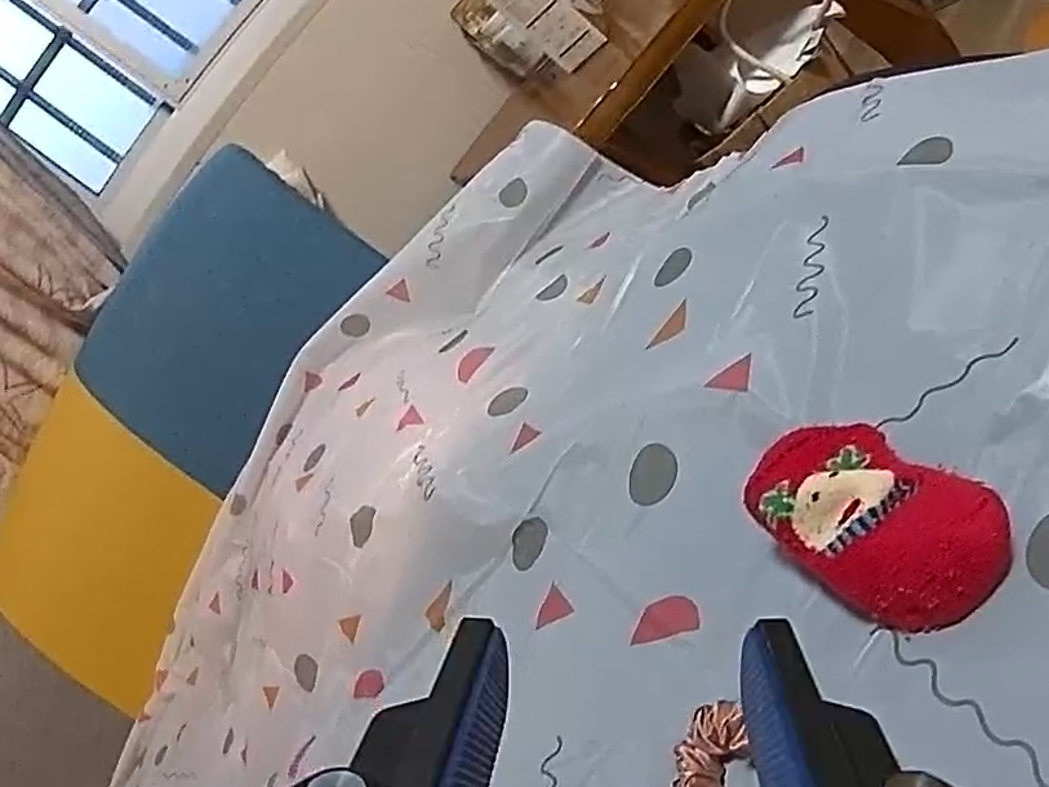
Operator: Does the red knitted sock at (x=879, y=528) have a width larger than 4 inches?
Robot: No.
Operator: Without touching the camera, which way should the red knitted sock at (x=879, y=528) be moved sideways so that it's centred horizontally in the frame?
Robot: Left.
